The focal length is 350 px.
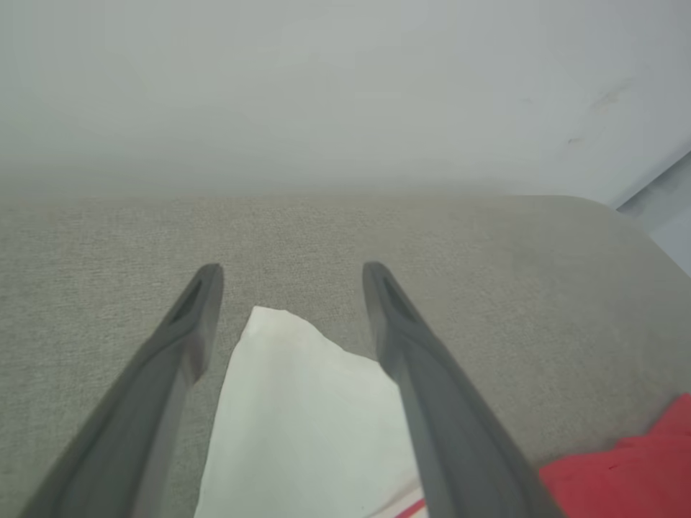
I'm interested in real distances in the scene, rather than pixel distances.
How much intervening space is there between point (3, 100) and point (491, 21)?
20.54 inches

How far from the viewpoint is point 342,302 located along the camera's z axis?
25.7 centimetres

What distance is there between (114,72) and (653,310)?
611mm

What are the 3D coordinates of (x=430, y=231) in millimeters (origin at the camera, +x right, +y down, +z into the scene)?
(81, -28, 351)

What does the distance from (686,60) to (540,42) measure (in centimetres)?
32.5

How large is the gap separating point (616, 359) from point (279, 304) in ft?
0.989

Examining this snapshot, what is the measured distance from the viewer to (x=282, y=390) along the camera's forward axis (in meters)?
0.203

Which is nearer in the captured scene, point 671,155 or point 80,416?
point 80,416

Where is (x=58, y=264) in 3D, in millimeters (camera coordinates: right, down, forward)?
(-180, 4, 201)

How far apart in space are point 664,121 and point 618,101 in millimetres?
190

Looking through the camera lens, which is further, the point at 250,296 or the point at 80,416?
the point at 250,296

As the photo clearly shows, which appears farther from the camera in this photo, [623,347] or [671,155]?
[671,155]

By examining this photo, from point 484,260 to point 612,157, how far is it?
0.618 m

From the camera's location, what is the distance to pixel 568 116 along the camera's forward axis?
0.601 metres

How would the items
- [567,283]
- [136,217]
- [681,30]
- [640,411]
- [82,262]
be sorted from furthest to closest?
1. [681,30]
2. [567,283]
3. [640,411]
4. [136,217]
5. [82,262]

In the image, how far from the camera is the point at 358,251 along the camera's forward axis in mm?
298

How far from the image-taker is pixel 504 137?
58.9 centimetres

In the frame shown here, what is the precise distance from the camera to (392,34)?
0.380 meters

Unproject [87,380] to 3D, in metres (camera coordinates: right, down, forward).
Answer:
(-0.133, 0.064, 0.169)

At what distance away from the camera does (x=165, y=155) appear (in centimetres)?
40.1

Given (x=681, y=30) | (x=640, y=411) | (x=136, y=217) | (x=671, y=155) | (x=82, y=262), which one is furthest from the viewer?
(x=671, y=155)

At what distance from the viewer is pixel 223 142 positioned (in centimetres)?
41.4

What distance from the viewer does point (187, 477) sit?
0.530 feet
